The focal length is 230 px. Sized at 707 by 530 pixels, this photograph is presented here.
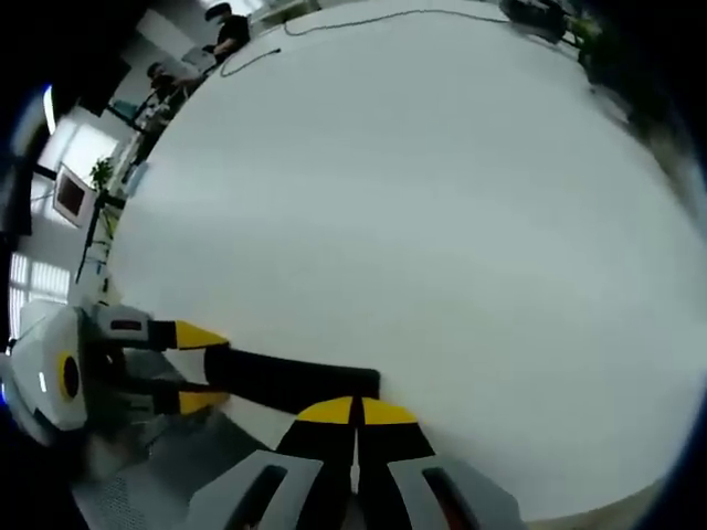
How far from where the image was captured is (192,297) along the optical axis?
20.6 cm

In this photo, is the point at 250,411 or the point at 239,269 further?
the point at 239,269

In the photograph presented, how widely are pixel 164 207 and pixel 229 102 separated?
235mm

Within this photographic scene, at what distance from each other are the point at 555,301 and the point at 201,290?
11.84 inches

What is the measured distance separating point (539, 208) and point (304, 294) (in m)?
0.184

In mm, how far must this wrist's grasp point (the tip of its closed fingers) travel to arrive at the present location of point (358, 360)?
19

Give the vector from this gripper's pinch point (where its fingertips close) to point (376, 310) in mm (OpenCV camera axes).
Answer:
(3, -39, 19)

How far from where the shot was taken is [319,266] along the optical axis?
16.5 centimetres

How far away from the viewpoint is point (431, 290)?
138 millimetres

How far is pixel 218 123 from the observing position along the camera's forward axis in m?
0.285

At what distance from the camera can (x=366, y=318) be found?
148 millimetres

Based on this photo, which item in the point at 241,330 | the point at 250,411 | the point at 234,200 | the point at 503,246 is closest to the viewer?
the point at 503,246

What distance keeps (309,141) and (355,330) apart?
18.1 cm

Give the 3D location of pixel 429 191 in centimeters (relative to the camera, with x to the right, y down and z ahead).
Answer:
(5.3, -6.6, 15.0)

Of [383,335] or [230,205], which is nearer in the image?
[383,335]

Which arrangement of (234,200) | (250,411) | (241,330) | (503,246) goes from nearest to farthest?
(503,246) → (250,411) → (241,330) → (234,200)

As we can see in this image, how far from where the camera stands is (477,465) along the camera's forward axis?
0.342 ft

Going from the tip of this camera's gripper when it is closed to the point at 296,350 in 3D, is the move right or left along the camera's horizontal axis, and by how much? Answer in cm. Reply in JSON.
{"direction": "left", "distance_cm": 5.2}

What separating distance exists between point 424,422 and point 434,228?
0.411 feet

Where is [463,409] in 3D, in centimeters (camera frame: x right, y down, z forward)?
(6.7, 7.7, 11.8)

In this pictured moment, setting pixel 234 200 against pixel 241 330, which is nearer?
pixel 241 330

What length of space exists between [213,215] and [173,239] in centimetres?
9.2

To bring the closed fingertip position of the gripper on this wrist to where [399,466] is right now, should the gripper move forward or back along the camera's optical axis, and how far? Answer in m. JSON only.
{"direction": "back", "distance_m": 0.078}

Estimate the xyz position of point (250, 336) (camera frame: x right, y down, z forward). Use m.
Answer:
(-0.084, 0.042, 0.173)

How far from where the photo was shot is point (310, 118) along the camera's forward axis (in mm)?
203

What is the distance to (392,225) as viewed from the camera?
15.4 centimetres

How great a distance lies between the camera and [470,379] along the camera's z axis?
12.1 centimetres
